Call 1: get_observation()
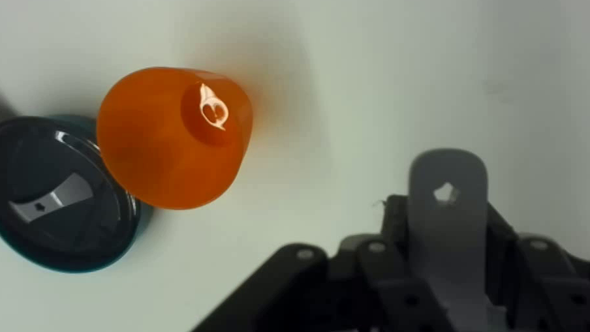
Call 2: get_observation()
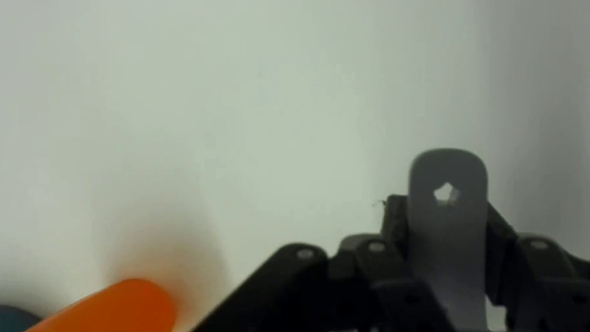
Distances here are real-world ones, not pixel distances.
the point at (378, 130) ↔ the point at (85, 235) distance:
210 mm
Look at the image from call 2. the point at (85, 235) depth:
337 mm
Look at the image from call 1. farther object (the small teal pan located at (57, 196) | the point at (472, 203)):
The small teal pan located at (57, 196)
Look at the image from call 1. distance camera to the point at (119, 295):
399 mm
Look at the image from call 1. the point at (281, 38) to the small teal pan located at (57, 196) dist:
176 mm
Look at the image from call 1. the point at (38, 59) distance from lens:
350 mm
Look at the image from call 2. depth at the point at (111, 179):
321 mm
